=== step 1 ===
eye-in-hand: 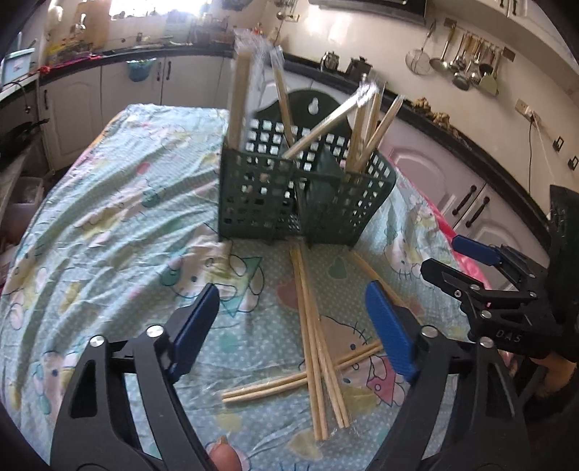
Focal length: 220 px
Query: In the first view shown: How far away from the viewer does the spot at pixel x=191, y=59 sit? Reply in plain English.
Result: I'd estimate 998mm.
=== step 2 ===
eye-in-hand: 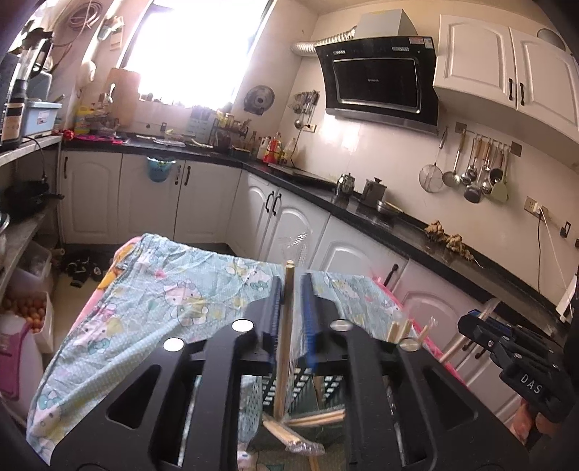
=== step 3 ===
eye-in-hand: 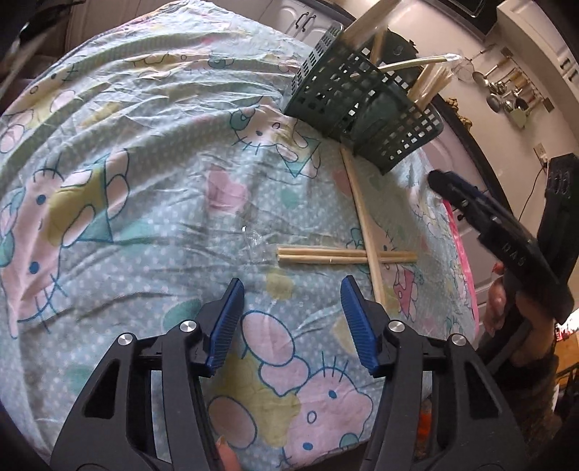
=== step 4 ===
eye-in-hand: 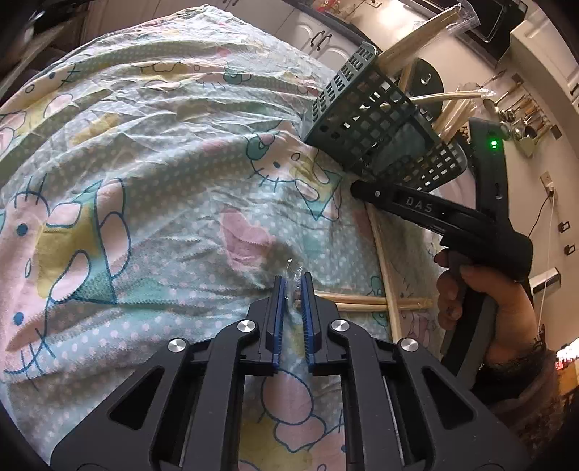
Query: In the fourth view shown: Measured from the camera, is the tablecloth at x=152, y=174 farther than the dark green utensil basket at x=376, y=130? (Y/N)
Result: N.
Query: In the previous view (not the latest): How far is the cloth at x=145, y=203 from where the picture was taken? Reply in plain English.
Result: 107mm or so.
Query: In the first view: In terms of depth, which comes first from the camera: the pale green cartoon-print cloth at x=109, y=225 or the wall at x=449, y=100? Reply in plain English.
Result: The pale green cartoon-print cloth is nearer the lens.
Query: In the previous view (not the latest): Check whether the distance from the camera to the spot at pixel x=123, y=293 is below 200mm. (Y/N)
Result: Y.
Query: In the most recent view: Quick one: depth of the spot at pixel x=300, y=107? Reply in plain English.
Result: Looks like 248mm.
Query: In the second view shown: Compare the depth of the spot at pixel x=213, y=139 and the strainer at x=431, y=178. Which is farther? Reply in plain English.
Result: The spot at pixel x=213, y=139 is further.
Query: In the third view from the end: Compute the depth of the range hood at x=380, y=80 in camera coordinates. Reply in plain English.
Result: Its depth is about 1063mm.
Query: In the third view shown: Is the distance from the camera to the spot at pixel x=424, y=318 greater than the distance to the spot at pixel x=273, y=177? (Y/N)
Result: Y.
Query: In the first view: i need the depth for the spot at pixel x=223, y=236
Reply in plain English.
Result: It's about 238mm away.
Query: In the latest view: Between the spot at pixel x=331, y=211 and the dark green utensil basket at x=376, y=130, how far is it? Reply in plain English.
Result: The distance is about 98mm.
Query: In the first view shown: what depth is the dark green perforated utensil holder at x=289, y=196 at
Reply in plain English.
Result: Estimated at 218mm.
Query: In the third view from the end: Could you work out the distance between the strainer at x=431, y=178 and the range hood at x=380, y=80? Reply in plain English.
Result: I'd say 681mm.
